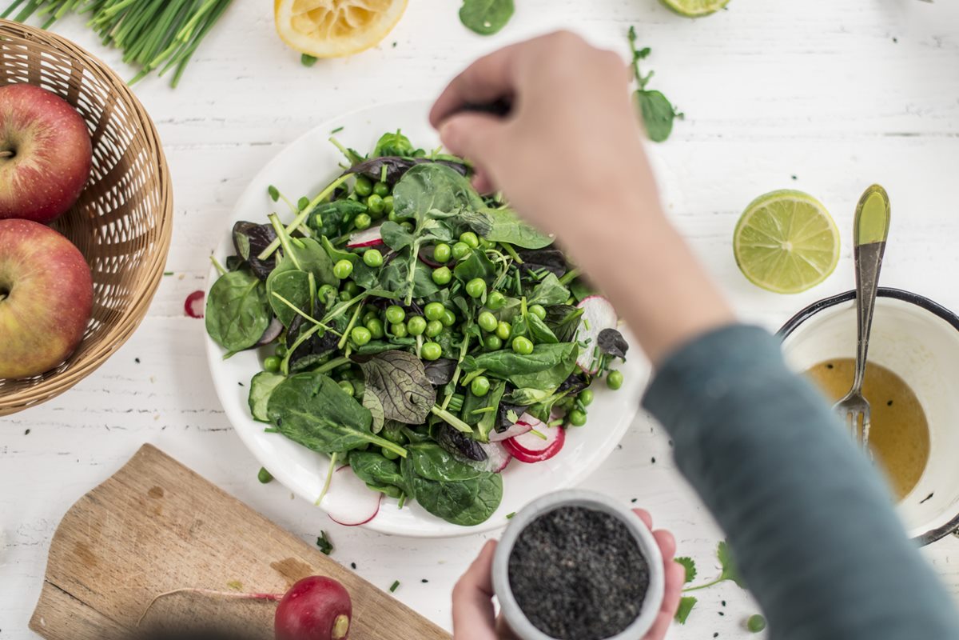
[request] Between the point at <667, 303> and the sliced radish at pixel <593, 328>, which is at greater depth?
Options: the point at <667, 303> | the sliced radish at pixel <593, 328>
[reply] the sliced radish at pixel <593, 328>
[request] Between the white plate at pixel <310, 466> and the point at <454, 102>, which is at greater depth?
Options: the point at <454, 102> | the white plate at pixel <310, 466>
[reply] the white plate at pixel <310, 466>
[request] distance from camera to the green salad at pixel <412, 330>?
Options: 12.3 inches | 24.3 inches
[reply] 24.3 inches
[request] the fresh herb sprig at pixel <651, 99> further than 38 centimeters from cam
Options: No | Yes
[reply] Yes
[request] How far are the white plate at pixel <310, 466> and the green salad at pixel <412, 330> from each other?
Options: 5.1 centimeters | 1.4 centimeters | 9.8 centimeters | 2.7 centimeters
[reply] 9.8 centimeters
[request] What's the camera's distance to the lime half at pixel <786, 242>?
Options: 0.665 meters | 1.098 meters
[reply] 0.665 meters
